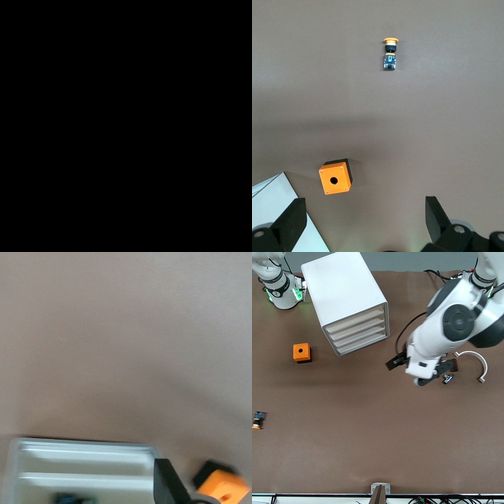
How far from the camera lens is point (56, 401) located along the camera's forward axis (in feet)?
1.771

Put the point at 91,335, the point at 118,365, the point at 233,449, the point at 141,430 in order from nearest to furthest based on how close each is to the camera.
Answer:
the point at 91,335, the point at 118,365, the point at 141,430, the point at 233,449

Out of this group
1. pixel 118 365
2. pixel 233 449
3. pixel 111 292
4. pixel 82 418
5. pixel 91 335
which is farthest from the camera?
pixel 233 449

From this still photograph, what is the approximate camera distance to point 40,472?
550 mm

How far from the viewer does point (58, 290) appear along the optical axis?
17.32 inches

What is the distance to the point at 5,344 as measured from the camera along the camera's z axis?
465 millimetres

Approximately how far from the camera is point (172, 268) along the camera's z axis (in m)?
0.458

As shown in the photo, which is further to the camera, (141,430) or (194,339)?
(141,430)

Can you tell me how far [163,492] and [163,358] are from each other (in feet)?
1.340

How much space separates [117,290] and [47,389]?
21.5cm

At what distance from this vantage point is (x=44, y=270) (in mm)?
421

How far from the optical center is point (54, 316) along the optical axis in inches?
18.09

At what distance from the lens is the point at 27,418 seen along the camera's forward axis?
54.8 centimetres

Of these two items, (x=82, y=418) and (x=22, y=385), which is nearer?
(x=22, y=385)

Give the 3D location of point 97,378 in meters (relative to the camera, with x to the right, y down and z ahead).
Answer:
(-0.053, 0.001, 0.531)

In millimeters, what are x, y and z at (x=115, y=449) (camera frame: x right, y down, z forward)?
(-23, 143, 602)

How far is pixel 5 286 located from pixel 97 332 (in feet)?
0.533

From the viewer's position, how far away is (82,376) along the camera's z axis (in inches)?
20.58

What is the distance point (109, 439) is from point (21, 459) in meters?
0.179

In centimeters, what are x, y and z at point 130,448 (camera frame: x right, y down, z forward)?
(0.8, 14.3, 61.2)

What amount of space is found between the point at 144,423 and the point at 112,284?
0.939ft

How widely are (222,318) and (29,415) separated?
0.387m

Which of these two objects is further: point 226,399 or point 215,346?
point 226,399
